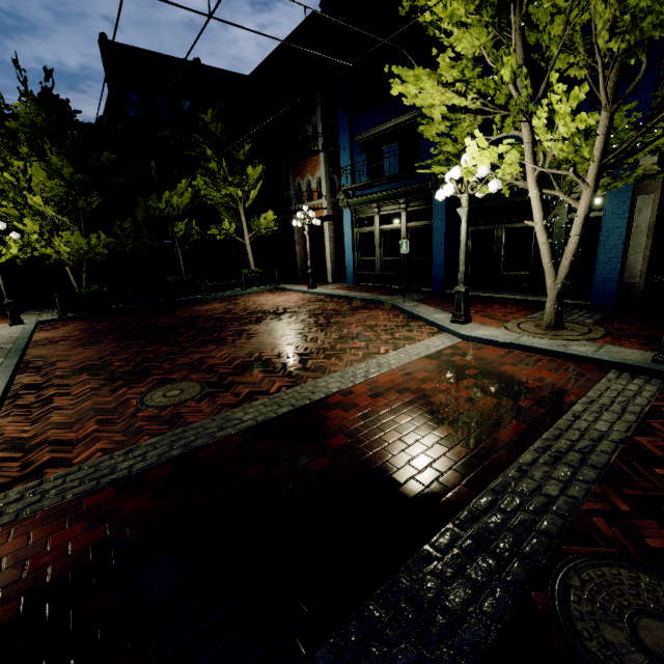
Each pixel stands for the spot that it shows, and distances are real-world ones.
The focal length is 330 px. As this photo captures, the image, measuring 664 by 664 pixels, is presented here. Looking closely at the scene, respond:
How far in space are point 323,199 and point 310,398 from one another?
47.5ft

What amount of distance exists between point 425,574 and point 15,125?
16.6 meters

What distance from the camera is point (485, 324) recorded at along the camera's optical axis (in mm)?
7824

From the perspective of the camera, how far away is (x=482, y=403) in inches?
175

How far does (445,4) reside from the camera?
210 inches

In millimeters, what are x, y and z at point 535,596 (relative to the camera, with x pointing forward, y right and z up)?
(2084, 1280, -1657)

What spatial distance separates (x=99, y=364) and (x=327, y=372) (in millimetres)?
5102

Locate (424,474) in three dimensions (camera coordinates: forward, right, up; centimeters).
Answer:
(320, 89, -137)

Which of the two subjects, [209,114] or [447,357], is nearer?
[447,357]

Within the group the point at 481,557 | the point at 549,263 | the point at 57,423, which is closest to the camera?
the point at 481,557

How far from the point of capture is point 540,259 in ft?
34.4

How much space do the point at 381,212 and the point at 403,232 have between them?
4.98 feet

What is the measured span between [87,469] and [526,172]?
916 cm

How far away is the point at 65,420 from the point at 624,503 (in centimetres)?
654

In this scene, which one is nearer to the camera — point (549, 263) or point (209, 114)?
point (549, 263)

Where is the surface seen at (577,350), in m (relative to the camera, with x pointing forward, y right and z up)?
(5.71, 4.22, -0.31)

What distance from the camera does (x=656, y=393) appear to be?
14.4 feet

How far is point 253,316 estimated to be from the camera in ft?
35.9

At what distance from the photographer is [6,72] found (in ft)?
259

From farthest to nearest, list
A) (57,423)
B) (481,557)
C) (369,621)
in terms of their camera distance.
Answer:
(57,423), (481,557), (369,621)

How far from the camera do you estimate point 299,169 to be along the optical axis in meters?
18.4

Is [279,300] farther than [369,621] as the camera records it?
Yes

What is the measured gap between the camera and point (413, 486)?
10.0 feet
